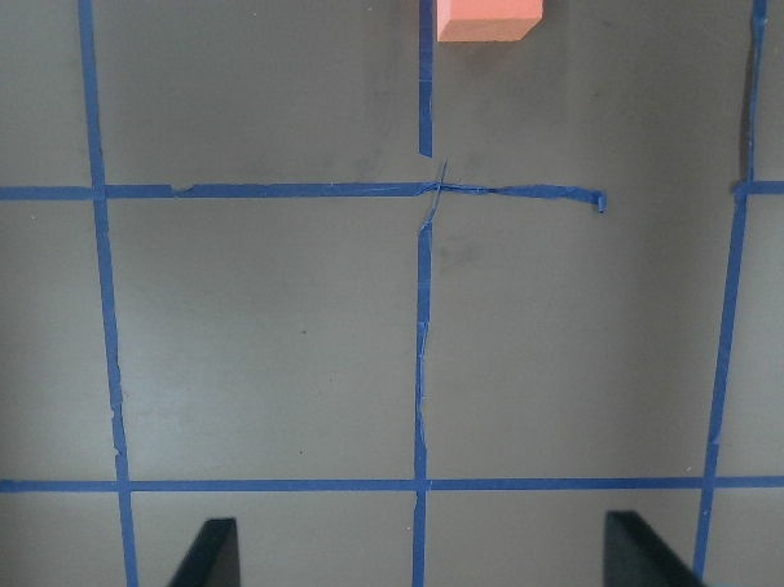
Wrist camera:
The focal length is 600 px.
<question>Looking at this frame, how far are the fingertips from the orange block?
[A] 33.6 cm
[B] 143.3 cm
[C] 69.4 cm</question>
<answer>[A] 33.6 cm</answer>
